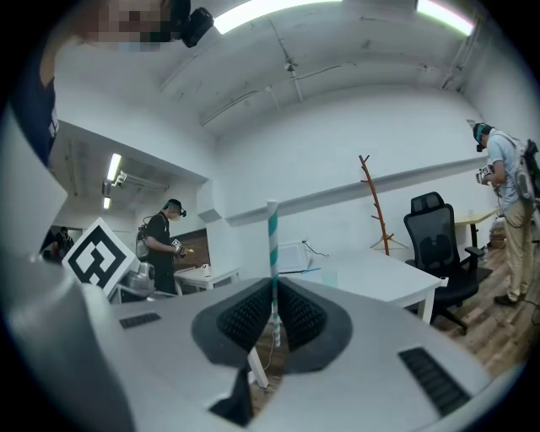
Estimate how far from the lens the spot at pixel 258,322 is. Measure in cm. Roughly 7.6 cm.
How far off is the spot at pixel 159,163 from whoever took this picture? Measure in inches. Roughly 49.8 in.
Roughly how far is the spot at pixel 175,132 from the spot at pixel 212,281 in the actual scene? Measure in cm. Roughly 208.3 cm.
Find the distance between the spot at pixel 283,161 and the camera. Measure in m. Roughly 1.652 m.
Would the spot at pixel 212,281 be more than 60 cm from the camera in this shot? Yes.
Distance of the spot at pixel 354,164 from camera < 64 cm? No.
